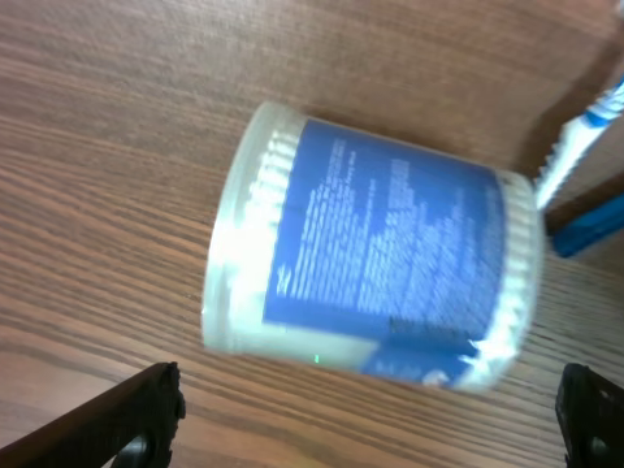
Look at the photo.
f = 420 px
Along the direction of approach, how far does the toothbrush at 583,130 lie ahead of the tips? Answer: Estimated 8 cm.
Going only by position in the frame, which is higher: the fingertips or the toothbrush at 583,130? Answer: The toothbrush at 583,130 is higher in the frame.
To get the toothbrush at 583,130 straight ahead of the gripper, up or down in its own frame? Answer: You'd move up.
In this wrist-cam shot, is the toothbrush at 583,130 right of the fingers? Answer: Yes
